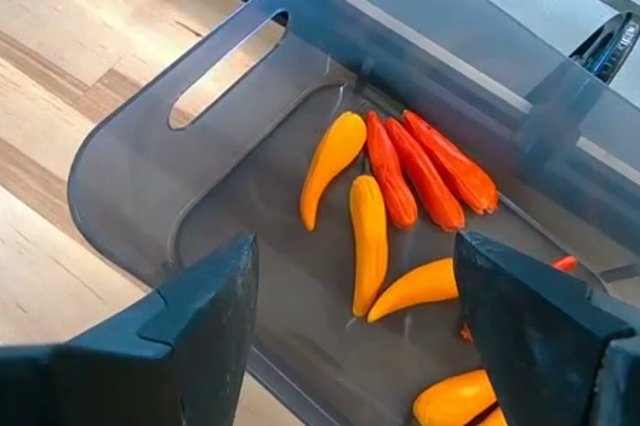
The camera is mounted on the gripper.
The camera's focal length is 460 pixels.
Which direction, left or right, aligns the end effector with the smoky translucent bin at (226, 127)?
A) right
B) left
B) left
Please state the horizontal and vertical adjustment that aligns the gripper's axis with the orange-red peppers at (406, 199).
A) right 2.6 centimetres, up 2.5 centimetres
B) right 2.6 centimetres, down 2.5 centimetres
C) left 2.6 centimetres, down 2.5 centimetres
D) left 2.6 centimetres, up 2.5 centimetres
B) right 2.6 centimetres, down 2.5 centimetres
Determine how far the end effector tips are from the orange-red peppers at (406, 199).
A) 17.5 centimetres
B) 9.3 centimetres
B) 9.3 centimetres
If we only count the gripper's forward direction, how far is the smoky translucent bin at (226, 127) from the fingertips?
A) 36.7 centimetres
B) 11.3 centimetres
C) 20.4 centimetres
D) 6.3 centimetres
B) 11.3 centimetres
